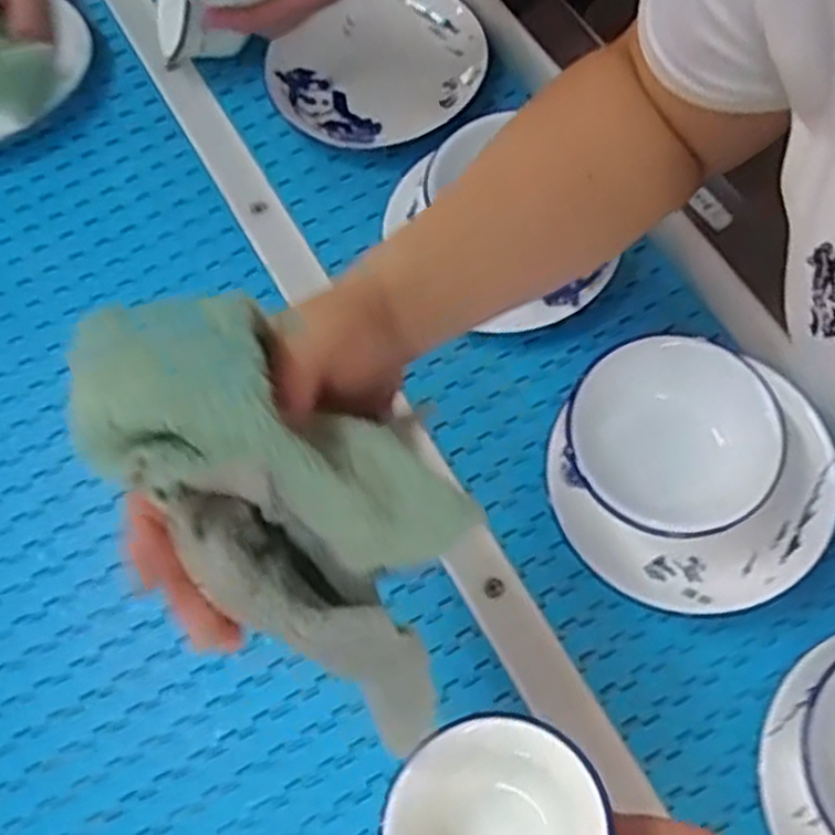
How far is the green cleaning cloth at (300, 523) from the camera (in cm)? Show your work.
Edges: (67, 359), (436, 698)
Physical size ≈ 15.5 cm
Apparent size = √((436 − 67)² + (698 − 359)²) = 501 px
Focal length ≈ 890 px
Distance from the camera = focal length × physical size / apparent size = 890 × 15.5 / 501 = 27.5 cm
